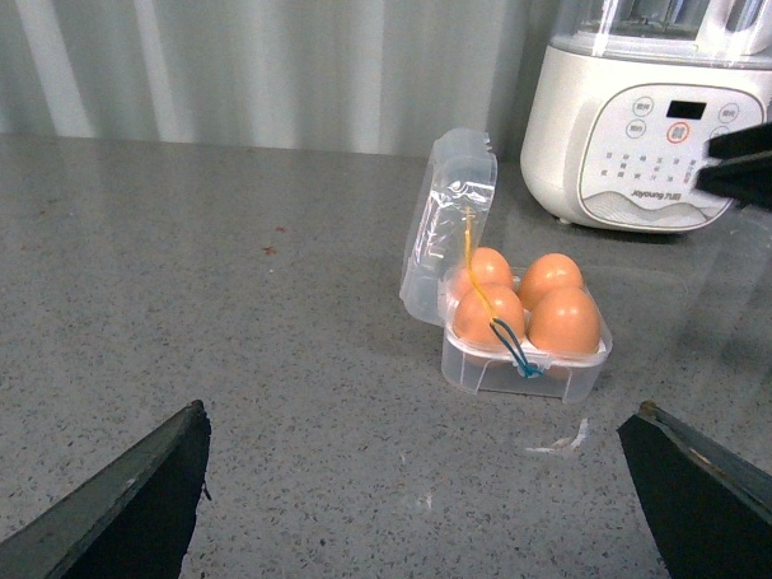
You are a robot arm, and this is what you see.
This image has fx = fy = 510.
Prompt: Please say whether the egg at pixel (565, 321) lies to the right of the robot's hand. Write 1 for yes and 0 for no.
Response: 1

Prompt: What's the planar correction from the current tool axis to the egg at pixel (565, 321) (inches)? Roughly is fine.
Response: Right by 4in, down by 3in.

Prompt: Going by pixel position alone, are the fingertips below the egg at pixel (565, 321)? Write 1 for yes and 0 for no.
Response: 1.

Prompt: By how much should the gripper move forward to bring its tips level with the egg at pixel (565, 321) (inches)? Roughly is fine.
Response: 7in.

